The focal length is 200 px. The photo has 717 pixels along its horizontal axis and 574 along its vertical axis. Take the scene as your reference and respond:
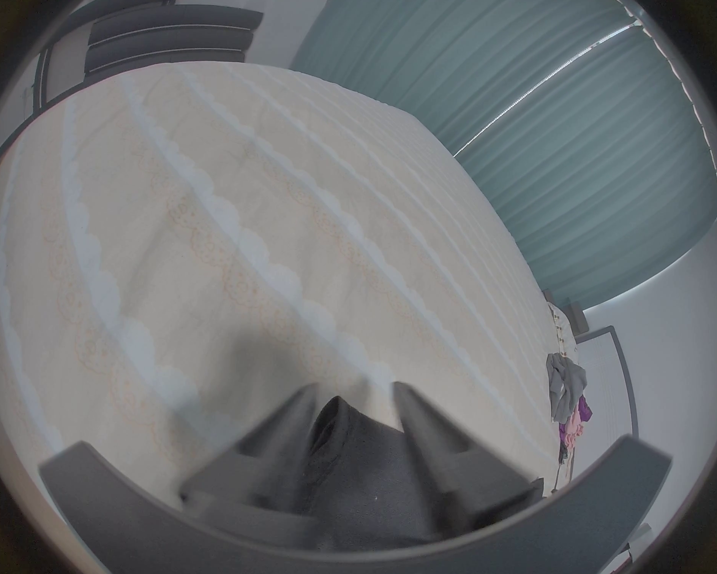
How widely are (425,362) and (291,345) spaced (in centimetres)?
10.9

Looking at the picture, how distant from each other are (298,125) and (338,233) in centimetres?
16.1

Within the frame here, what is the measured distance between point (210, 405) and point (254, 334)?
4.0cm

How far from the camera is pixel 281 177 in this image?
5.46 inches

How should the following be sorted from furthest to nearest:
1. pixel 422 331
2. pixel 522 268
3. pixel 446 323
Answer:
pixel 522 268 → pixel 446 323 → pixel 422 331

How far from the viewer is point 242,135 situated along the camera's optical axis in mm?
134

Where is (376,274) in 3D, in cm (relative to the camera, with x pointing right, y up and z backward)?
(1.5, 1.0, -15.6)

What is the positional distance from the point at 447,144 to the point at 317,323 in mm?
1547

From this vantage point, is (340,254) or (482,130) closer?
(340,254)

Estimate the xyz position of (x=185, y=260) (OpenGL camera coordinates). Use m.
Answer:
(-0.089, 0.014, -0.081)

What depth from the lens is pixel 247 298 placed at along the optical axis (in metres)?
0.095

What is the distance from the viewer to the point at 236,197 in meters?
0.110

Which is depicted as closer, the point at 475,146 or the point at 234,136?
the point at 234,136

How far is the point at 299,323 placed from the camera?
10.7cm

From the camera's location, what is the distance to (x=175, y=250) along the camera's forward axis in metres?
0.079

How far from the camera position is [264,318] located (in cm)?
9.7

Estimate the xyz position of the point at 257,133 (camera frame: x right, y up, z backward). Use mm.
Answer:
(-95, 147, -145)

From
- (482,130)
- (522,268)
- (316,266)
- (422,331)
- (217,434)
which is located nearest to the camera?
(217,434)

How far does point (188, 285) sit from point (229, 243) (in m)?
0.033

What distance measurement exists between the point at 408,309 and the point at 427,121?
154.2cm

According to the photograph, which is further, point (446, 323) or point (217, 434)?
point (446, 323)

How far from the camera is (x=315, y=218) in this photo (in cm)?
14.3

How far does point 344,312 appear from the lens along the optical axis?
0.414 ft
